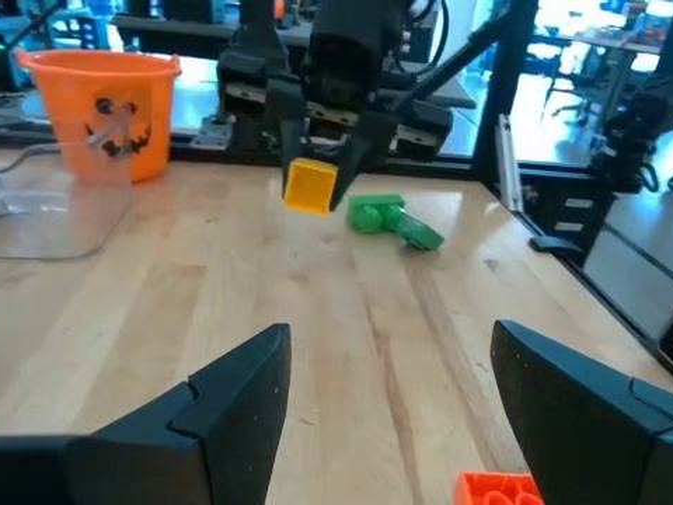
<question>Tell me how far into the scene the point at 641,52 sits, measured from the camera.</question>
<answer>~339.2 cm</answer>
<question>Which one is deeper in the image, the point at 344,76 or the point at 285,272?</question>
<answer>The point at 285,272</answer>
<question>Find the distance between the point at 498,180 and the point at 72,344.</question>
<answer>~59.8 cm</answer>
<question>Work out how far the point at 613,472 is from the camera's viewpoint.</question>
<answer>~6.3 cm</answer>
<question>What's the range from the camera to the point at 72,344?</question>
<answer>~31.4 cm</answer>
<question>Which sits closer to the camera, the point at 265,484 or the point at 498,180, in this frame?</question>
<answer>The point at 265,484</answer>
<question>Estimate, in the real 3D scene, the distance from the point at 344,76 to the point at 613,472.</question>
<answer>~32.5 cm</answer>
<question>How far is the point at 265,484 located from the point at 285,272?</question>
<answer>~33.8 cm</answer>
